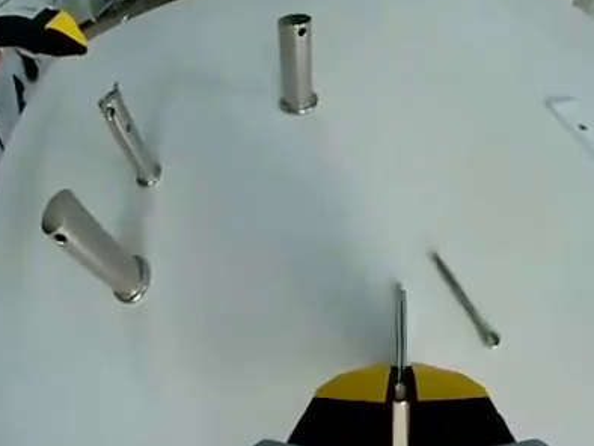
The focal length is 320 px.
The estimated depth of the spot at <546, 133> from the camera is 18.2 cm.
The camera sees the spot at <305, 95> at a depth of 19.6 cm.
Measured from the camera, the spot at <257, 21> is 30.3 cm away.
The camera is separated from the spot at <424, 317> by 12.8 cm.
The nearer to the camera, of the spot at <434, 130> and the spot at <165, 8>, is the spot at <434, 130>.
The z-distance from the camera to the spot at <475, 184> is 16.2 cm.
